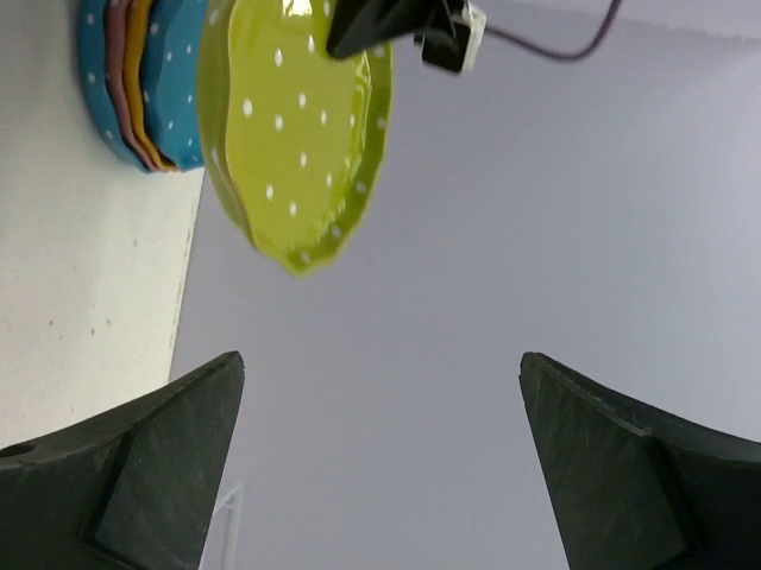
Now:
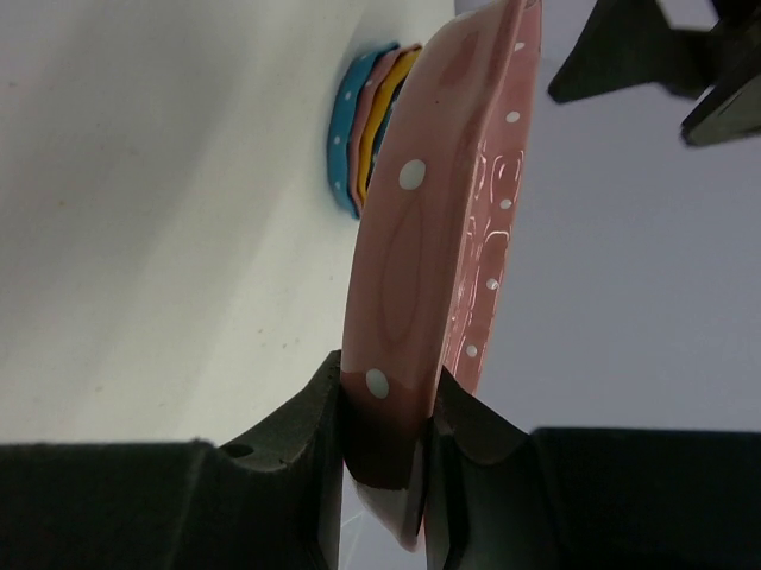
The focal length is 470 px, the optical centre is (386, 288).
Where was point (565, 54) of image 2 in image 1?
out of view
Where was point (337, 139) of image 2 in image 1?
[91, 76]
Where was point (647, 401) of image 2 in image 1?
[475, 301]
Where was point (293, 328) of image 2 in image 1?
[98, 309]
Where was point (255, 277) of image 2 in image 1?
[20, 261]
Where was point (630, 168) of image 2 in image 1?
[429, 82]
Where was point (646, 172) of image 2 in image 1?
[443, 86]
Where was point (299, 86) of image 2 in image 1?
[6, 4]
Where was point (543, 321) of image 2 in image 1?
[374, 245]
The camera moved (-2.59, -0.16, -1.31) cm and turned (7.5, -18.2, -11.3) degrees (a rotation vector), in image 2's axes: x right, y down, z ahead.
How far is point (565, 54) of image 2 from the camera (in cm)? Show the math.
In image 1: out of view, so can't triangulate
Depth by eye: about 76.0 cm
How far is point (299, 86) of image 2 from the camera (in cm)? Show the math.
In image 1: (6, 4)
Lens distortion: small
Without the rotation = (6, 4) rotated by (-7.5, 18.2, 11.3) degrees = (264, 76)
Shift in x = 264 - 299 = -35 px
Pixels from centre = 264 - 386 = -122 px
Depth = (focal length * move right - pixels from centre * move ahead) / shift = (470 * (-2.59) - (-122) * (-1.31)) / (-35) = (-1217.3 - 159.82) / (-35) = -1377.12 / (-35) = 39.3 cm
